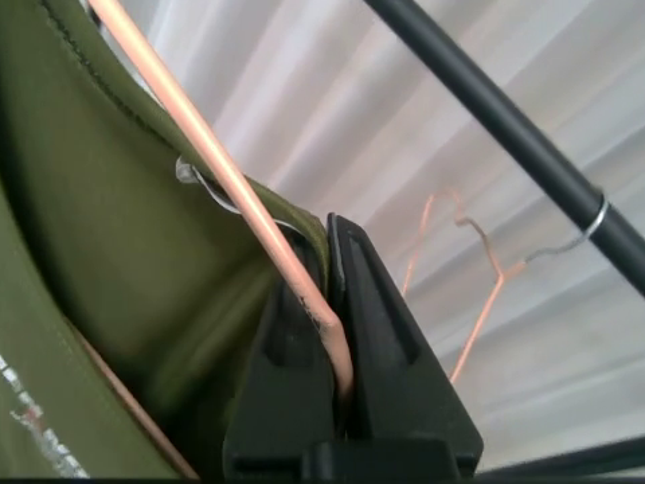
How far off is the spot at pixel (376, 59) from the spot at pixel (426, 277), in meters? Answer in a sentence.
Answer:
The spot at pixel (426, 277) and the spot at pixel (376, 59) sit about 0.513 m from each other.
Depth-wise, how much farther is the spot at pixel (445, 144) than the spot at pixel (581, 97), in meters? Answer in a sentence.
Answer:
Depth-wise, the spot at pixel (445, 144) exceeds the spot at pixel (581, 97) by 0.182 m.
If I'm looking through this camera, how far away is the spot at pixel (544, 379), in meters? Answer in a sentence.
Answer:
Looking through the camera, the spot at pixel (544, 379) is about 1.013 m away.
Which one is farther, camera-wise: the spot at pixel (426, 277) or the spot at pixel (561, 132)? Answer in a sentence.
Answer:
Between the spot at pixel (426, 277) and the spot at pixel (561, 132), the object deeper in the scene is the spot at pixel (426, 277).
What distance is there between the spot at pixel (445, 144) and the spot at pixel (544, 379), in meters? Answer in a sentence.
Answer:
Between the spot at pixel (445, 144) and the spot at pixel (544, 379), the distance is 0.571 m.
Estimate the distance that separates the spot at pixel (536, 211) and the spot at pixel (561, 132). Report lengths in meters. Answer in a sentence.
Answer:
The straight-line distance between the spot at pixel (536, 211) and the spot at pixel (561, 132) is 0.165 m.
